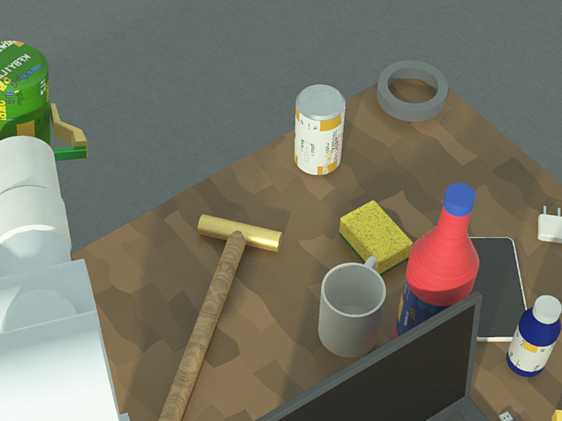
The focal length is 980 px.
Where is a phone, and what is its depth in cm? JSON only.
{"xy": [498, 288], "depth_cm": 126.4}
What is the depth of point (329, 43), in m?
2.51
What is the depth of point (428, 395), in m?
1.10
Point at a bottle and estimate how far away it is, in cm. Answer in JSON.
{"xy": [534, 337], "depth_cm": 112.7}
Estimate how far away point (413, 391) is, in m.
1.08
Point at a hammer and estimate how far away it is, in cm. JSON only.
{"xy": [213, 302], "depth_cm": 122.7}
